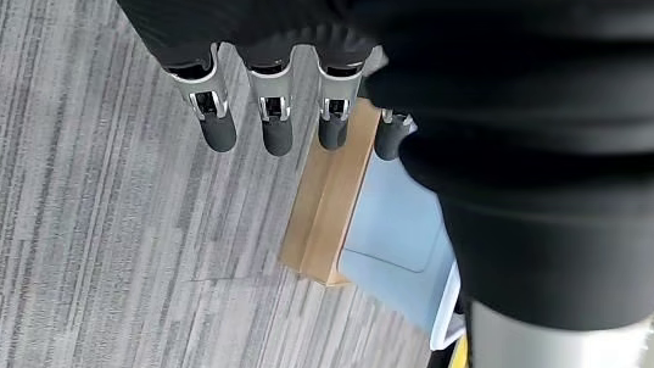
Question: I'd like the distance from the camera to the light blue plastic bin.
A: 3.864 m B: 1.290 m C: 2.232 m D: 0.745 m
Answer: D

